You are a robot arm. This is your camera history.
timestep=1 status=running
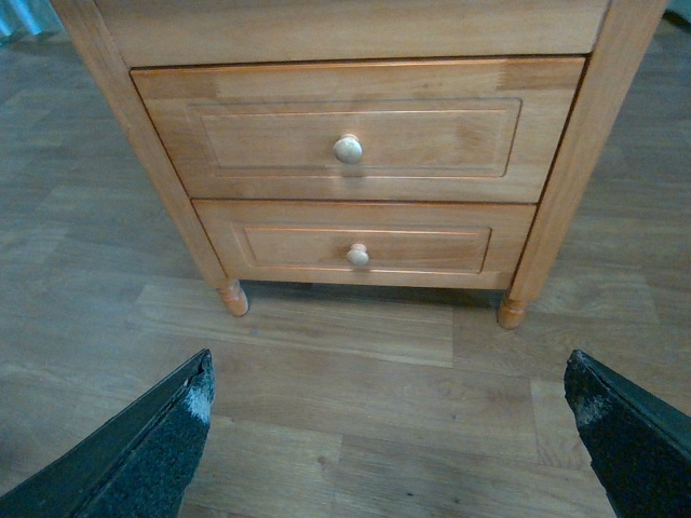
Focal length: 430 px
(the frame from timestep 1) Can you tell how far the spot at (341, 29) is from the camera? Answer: 0.319 m.
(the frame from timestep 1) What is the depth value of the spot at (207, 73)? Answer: 0.360 m.
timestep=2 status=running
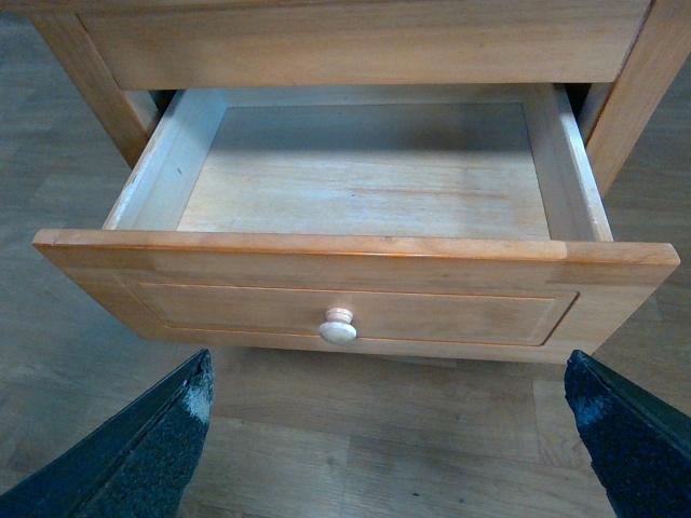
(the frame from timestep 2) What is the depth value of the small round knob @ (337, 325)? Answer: 0.278 m.
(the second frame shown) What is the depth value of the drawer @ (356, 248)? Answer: 0.235 m.
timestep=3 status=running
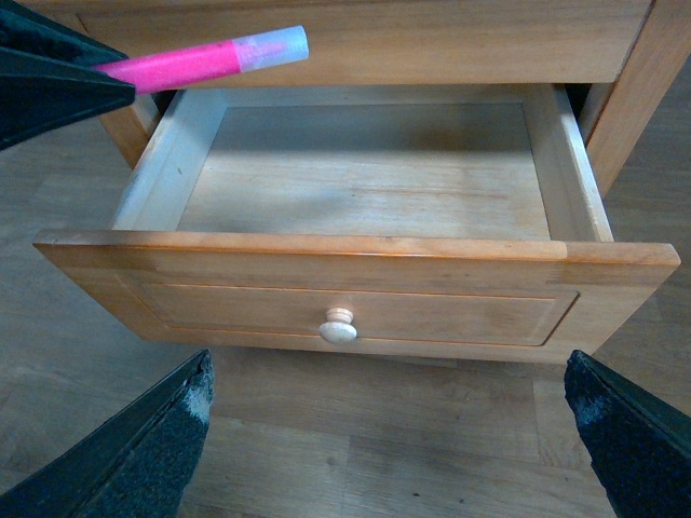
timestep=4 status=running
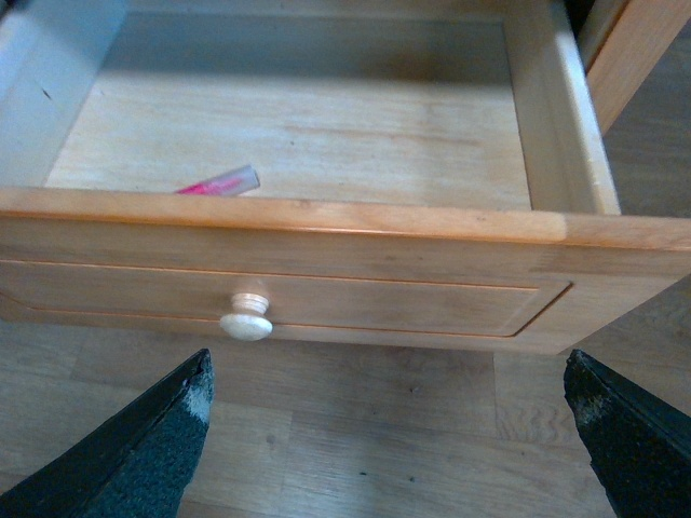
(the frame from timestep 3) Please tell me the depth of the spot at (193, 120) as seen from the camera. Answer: 0.419 m.
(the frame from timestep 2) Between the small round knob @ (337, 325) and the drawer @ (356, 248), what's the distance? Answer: 0.065 m.
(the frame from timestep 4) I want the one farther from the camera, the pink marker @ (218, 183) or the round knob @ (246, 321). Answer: The pink marker.
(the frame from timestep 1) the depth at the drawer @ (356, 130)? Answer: 0.386 m.
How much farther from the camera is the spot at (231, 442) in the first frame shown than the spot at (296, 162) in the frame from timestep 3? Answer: 0.125 m.
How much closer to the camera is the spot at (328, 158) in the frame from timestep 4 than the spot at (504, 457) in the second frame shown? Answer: 0.235 m.
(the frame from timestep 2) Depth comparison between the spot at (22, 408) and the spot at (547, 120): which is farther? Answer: The spot at (22, 408).
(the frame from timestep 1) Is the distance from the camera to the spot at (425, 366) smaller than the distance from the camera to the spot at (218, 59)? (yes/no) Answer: No.
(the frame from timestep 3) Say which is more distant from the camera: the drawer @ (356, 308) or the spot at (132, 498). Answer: The drawer @ (356, 308).
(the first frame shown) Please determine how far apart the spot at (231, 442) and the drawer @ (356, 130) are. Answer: 0.427 m.
